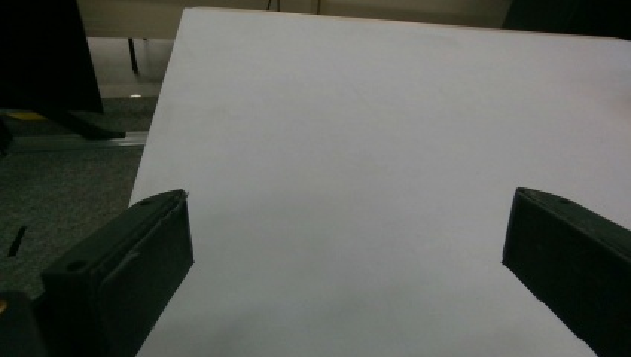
* **pixel <247, 180> depth (meters):** 0.180
* **range pixel <451, 278> to pixel <340, 167> (meters):** 0.087
* **pixel <451, 278> z distance from camera (meters):** 0.151
* **pixel <182, 64> range from camera (meters):** 0.268
* **depth to pixel <72, 168> (meters):** 0.976
